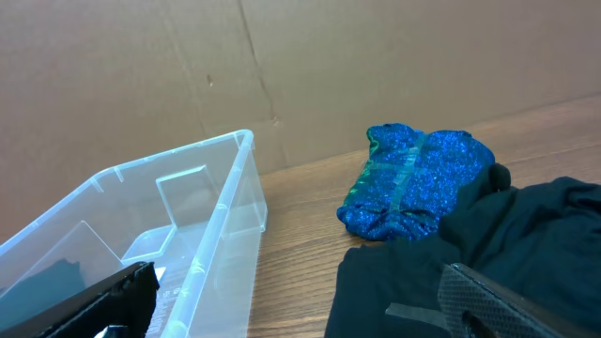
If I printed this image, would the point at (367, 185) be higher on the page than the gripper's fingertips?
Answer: Yes.
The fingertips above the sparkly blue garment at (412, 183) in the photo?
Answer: No.
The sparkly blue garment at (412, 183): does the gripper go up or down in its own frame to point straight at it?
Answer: Shift down.
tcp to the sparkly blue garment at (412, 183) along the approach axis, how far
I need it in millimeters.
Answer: 266 mm forward.
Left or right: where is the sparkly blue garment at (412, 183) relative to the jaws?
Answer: Right, that's it.
